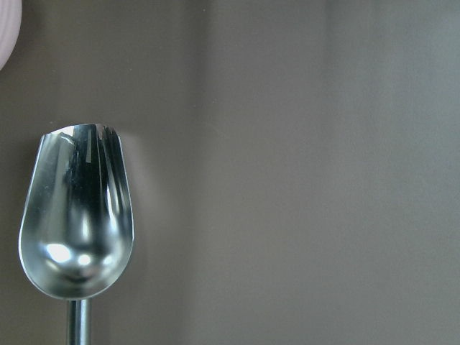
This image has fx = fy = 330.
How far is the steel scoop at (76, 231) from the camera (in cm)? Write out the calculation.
True size ≈ 14.6 cm
Endpoints: (64, 298), (98, 124)
Size in the image = √((98 - 64)² + (298 - 124)²) = 177 px
Distance = focal length × true size / size in the image = 330 × 14.6 / 177 = 27.2 cm
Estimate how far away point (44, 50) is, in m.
0.298
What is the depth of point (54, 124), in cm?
30.3
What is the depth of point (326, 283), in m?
0.300
